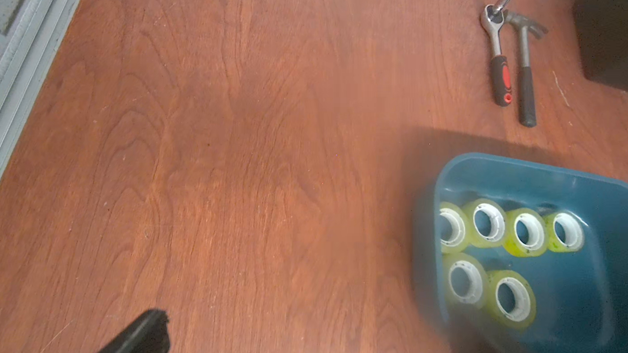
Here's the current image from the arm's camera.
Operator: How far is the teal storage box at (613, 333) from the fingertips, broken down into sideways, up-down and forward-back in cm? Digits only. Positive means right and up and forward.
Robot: [30.6, -21.1, 12.9]
